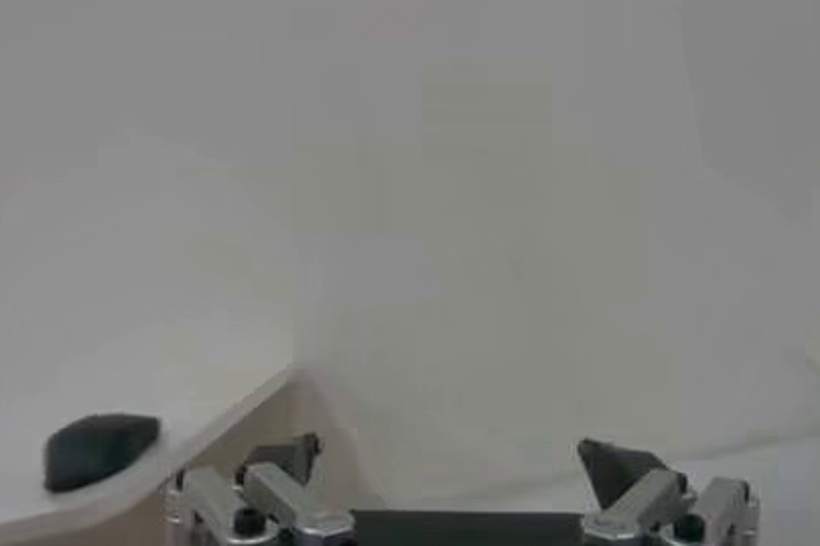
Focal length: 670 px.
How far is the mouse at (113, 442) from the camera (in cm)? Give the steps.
Physical span ≈ 8.6 cm
Edge pixels: (46, 464), (160, 427)
Span in the image = √((160 - 46)² + (464 - 427)²) = 120 px
Depth = focal length × physical span / span in the image = 670 × 8.6 / 120 = 48.0 cm
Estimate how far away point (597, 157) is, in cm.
65.0
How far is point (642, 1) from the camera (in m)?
0.61
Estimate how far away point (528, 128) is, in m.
0.66
